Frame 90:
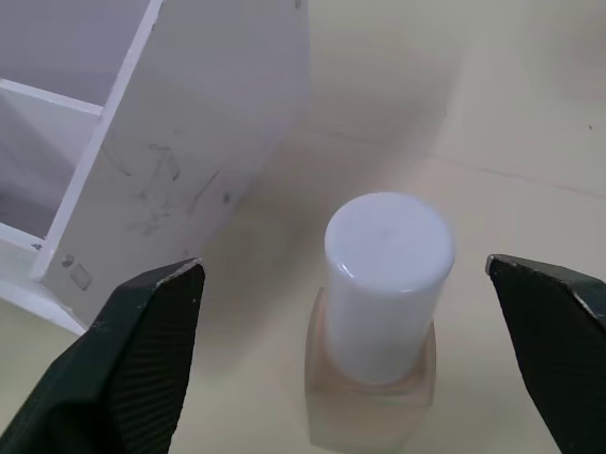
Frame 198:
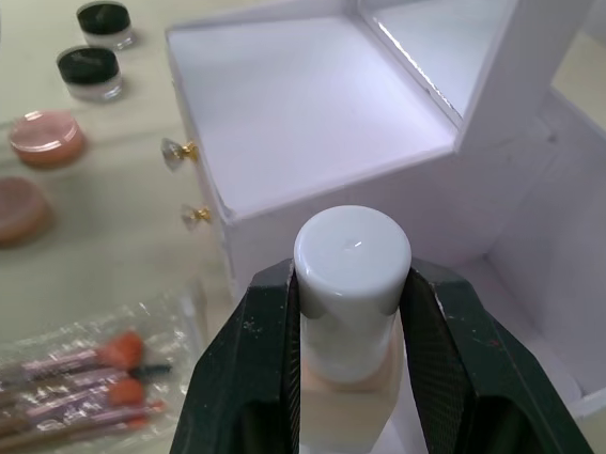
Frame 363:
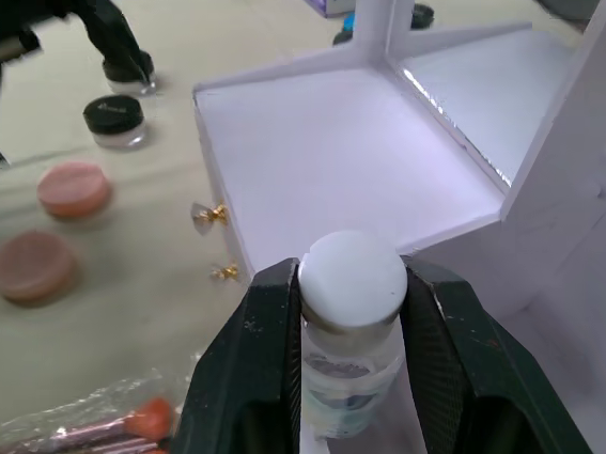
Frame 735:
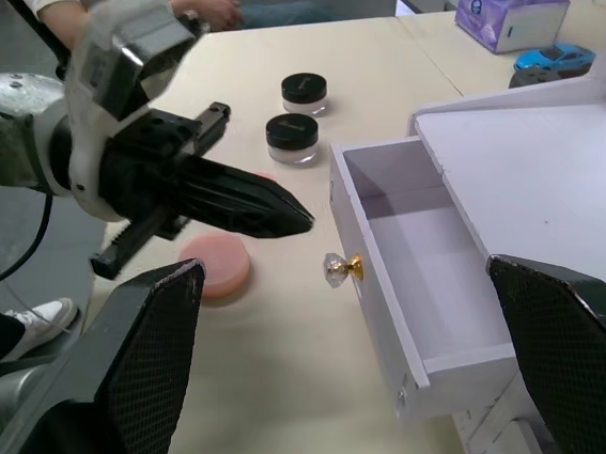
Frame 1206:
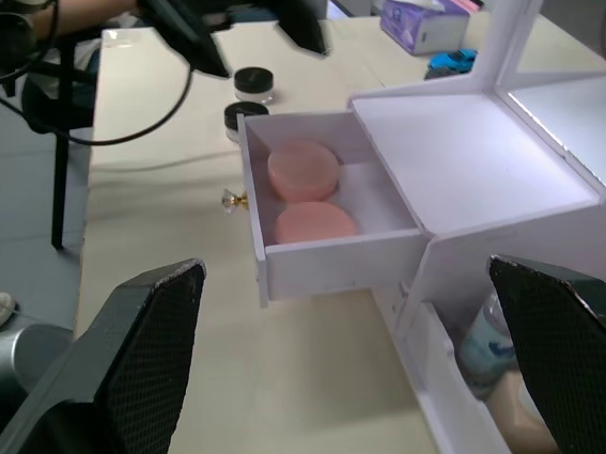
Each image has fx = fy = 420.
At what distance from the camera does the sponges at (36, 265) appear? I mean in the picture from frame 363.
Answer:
approx. 30.9 centimetres
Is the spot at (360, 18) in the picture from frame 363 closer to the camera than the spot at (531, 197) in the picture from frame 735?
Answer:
no
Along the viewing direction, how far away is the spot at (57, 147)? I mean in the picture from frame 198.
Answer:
approx. 35.1 centimetres
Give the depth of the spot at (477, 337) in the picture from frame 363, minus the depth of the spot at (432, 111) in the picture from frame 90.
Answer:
-21.0 centimetres
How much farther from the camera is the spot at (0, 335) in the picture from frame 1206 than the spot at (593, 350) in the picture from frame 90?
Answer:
35.3 centimetres
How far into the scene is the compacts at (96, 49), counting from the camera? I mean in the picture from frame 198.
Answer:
approx. 42.0 centimetres
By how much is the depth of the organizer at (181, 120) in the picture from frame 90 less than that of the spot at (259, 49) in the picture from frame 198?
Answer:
9.9 centimetres
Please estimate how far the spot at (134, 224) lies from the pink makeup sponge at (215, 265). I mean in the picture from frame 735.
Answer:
approx. 11.9 centimetres
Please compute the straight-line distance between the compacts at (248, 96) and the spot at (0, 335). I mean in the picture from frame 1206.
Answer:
approx. 38.9 centimetres
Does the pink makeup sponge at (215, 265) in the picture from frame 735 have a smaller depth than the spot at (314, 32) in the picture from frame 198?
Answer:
no
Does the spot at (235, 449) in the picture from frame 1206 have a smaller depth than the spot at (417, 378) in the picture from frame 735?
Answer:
no
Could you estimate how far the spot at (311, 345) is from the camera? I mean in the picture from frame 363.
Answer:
approx. 9.7 centimetres
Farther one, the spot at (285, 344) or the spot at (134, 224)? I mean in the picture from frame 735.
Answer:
the spot at (285, 344)
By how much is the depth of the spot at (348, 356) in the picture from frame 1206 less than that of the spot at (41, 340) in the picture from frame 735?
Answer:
76.3 centimetres
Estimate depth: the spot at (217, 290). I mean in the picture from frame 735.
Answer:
approx. 31.0 centimetres
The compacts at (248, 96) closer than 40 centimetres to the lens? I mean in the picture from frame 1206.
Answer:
no
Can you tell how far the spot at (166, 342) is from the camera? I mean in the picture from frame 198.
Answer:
approx. 26.8 centimetres
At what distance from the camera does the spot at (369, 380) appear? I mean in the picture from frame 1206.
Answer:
approx. 30.4 centimetres
